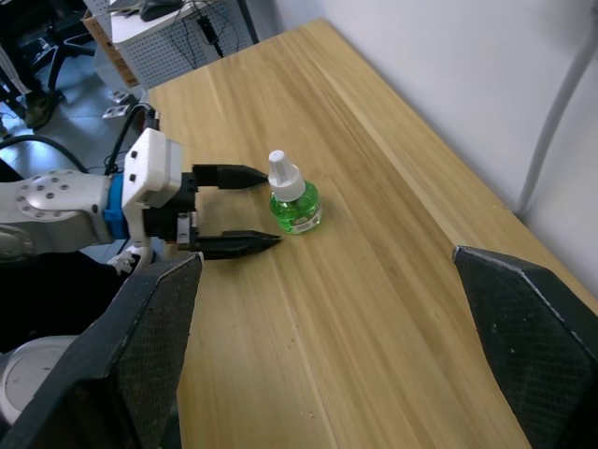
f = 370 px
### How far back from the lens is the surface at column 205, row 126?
18.1 inches.

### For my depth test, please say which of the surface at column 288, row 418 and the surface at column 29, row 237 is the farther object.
The surface at column 29, row 237.

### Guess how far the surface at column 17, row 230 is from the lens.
10.8 inches.

